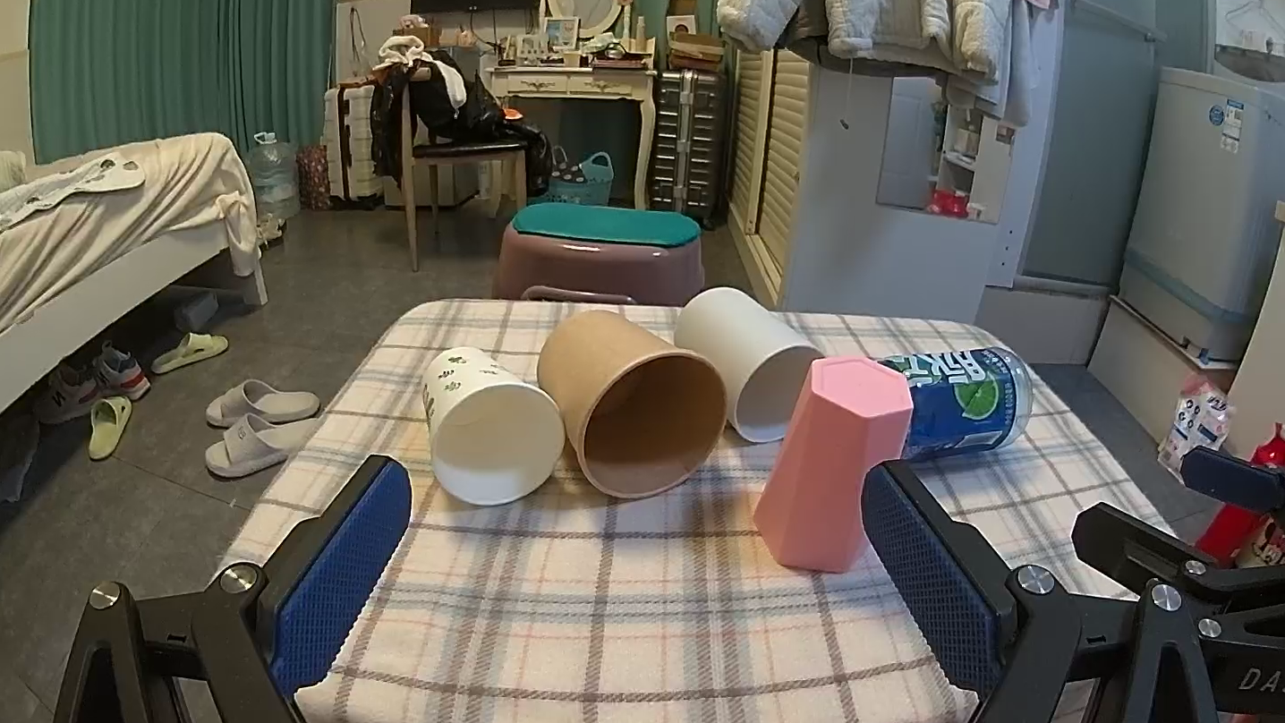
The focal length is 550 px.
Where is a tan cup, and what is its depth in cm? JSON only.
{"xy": [642, 405], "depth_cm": 33.6}
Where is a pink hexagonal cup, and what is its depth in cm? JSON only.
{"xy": [856, 405], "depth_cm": 21.4}
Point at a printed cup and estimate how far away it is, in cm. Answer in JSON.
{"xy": [498, 438], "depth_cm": 26.9}
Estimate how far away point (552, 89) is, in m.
2.261
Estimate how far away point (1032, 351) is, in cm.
143.7
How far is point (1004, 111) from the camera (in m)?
1.084
